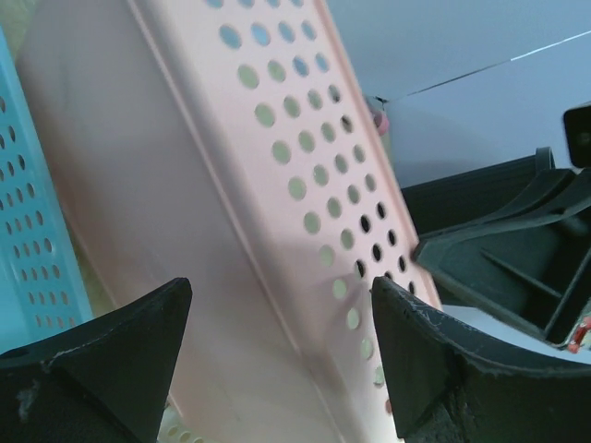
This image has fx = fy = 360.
**Farther one, the surface at (550, 292) or the holed wall at (314, 175)?**
The surface at (550, 292)

**Farther one, the surface at (424, 121) or the surface at (420, 16)?**
The surface at (424, 121)

**Estimate the distance from the camera to the surface at (263, 185). No need to be exact. Spell it out.**
One hundred twenty-five millimetres

**Give the depth of the surface at (234, 222) relative to the camera. No need to be exact. Spell it out.**
One hundred twenty-six millimetres

